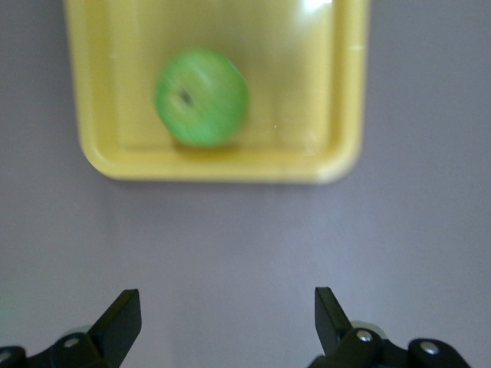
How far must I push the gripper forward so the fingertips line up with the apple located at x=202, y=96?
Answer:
71 millimetres
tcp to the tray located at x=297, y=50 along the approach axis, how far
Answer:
132 millimetres
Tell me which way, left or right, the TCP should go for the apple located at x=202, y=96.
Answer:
Left
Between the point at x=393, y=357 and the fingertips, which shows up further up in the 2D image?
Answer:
The fingertips
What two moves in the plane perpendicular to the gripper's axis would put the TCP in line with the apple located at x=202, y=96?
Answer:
22 millimetres left and 119 millimetres up
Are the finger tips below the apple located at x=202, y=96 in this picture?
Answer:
Yes
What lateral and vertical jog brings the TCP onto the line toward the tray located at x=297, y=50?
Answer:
59 millimetres right and 172 millimetres up
